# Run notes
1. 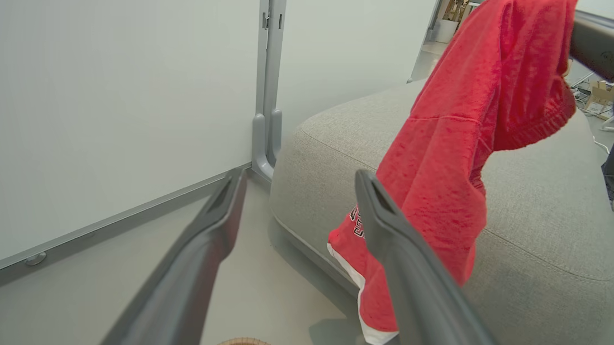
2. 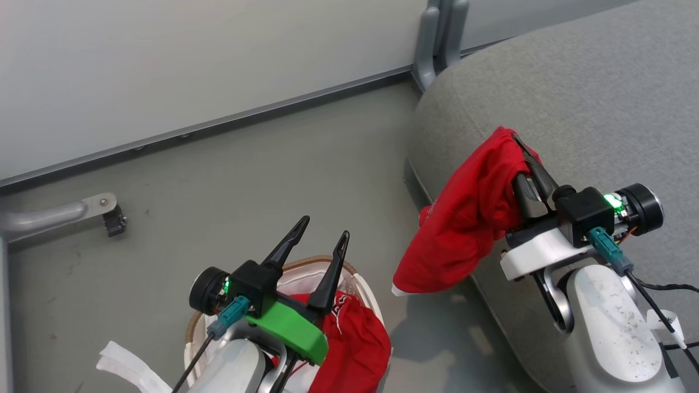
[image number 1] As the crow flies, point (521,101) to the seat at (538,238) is 274 millimetres.
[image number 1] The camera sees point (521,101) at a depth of 166 millimetres.
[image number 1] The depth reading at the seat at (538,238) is 348 millimetres.
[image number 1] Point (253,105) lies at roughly 743 millimetres from the camera.
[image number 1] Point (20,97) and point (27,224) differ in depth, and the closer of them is point (20,97).
